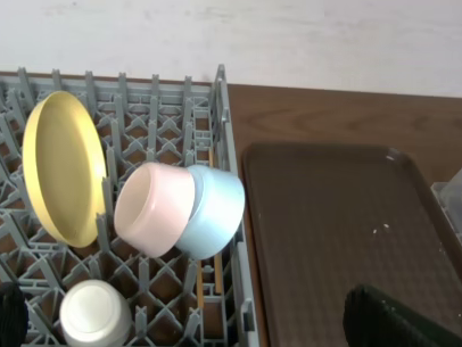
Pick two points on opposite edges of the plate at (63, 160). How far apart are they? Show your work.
True span ≈ 17.5 cm
Opposite edges: (64, 92), (64, 240)
Apparent span = 240 - 92 = 148 px
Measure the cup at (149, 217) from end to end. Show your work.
True span ≈ 10.2 cm
Opposite edges: (139, 249), (168, 165)
Apparent span = sqrt((168 - 139)^2 + (249 - 165)^2) = 89 px
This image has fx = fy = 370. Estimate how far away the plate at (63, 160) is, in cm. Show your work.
Depth = focal length * true span / apparent span = 370 * 17.5 / 148 = 43.8 cm
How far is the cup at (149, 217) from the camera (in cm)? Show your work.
Depth = focal length * true span / apparent span = 370 * 10.2 / 89 = 42.4 cm
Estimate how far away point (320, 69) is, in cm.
70.7
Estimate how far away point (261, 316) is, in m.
0.45
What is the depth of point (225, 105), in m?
0.54
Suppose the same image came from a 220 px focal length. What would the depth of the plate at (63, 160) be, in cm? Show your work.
Depth = focal length * true span / apparent span = 220 * 17.5 / 148 = 26.0 cm
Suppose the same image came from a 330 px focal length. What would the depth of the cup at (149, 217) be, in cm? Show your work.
Depth = focal length * true span / apparent span = 330 * 10.2 / 89 = 37.8 cm
